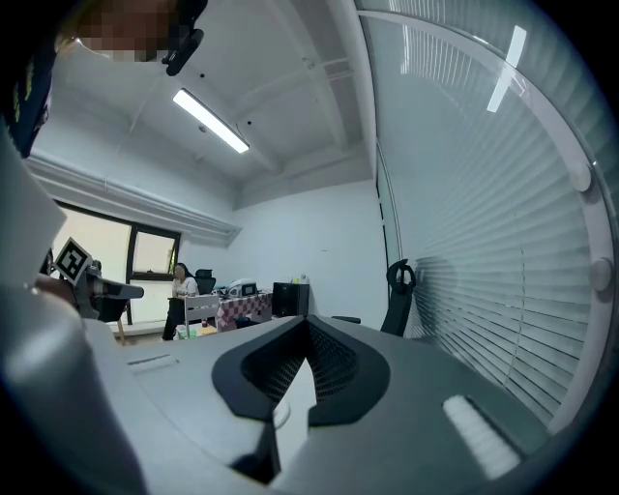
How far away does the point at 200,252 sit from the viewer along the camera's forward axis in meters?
2.615

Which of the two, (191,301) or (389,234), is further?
(389,234)

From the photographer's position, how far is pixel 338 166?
2487 mm

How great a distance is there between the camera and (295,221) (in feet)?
8.404

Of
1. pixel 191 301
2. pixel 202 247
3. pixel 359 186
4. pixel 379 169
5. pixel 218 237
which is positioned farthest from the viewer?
pixel 218 237

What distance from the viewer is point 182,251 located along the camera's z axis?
2.256m

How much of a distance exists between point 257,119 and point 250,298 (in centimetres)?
276.3

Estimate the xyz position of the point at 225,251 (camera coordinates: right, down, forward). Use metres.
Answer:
(-1.990, 0.177, 3.180)

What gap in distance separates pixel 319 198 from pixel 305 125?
1.355 metres

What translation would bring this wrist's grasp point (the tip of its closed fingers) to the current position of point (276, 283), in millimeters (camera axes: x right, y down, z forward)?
(-483, 520, 1944)

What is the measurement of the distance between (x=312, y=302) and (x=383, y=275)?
113.6 centimetres

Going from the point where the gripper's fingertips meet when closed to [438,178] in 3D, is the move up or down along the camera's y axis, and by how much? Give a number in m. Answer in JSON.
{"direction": "up", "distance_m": 0.282}

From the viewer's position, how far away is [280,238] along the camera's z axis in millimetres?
2625

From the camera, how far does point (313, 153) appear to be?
108.13 inches

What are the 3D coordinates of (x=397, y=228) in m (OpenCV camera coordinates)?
(0.697, -0.125, 1.051)

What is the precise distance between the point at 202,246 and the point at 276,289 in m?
1.973

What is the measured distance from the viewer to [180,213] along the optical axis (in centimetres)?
194.8

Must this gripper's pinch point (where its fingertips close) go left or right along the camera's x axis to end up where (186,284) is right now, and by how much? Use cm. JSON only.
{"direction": "left", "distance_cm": 189.6}

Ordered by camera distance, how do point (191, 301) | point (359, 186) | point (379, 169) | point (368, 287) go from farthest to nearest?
1. point (359, 186)
2. point (368, 287)
3. point (379, 169)
4. point (191, 301)

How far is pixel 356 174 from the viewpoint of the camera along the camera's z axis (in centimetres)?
231.2

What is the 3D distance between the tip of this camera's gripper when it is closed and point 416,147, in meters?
0.777

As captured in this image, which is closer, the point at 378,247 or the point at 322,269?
the point at 378,247

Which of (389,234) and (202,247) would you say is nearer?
(389,234)

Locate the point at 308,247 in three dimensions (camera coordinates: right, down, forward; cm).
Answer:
(-3.1, 5.9, 238.7)

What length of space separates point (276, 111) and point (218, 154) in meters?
1.492

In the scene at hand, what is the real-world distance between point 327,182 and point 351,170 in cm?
47.8

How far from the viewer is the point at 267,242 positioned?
272.1 centimetres
